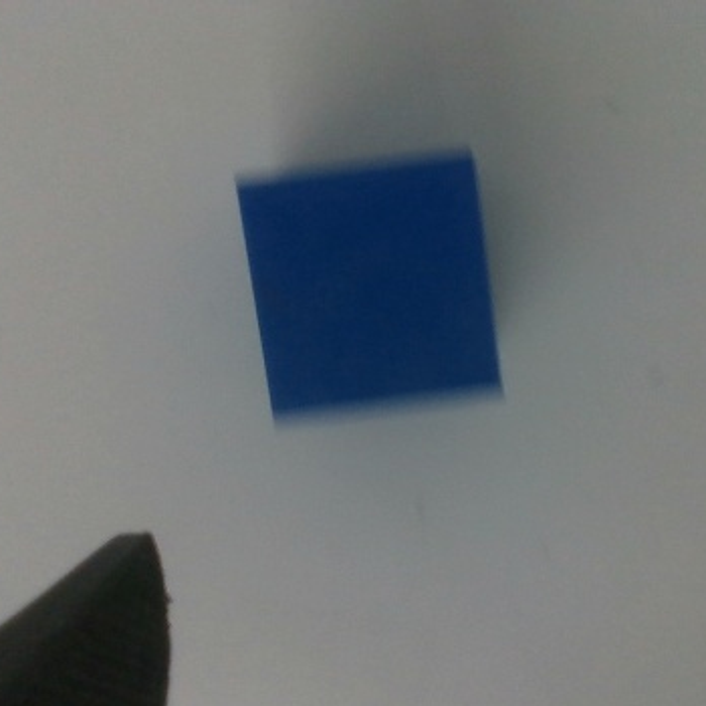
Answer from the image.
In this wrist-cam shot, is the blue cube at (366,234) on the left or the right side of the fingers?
left
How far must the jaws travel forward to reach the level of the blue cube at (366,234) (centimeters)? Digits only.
8.3
